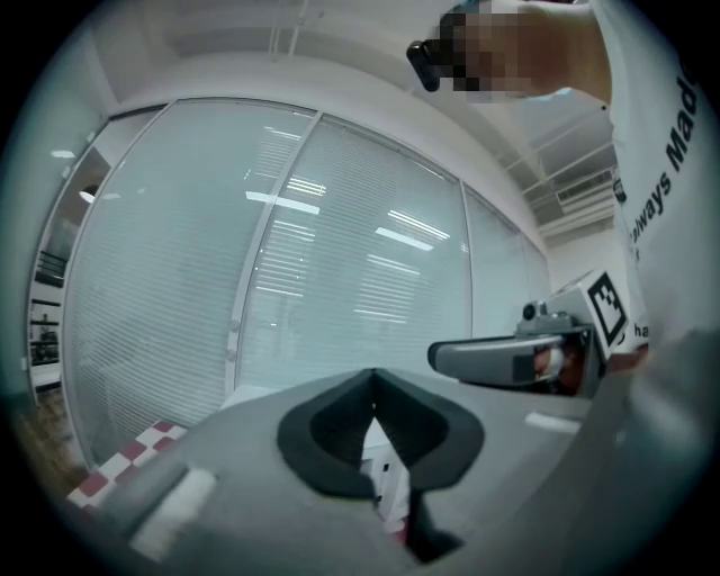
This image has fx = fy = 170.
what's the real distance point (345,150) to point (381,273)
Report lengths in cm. approx. 70.7 centimeters
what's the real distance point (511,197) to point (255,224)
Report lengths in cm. approx. 259.3 centimeters
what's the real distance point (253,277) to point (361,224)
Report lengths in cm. approx. 48.0 centimeters
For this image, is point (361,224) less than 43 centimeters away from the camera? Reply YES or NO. NO
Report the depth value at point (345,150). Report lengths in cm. approx. 76.8 centimeters
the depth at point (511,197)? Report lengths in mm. approx. 1559 millimeters
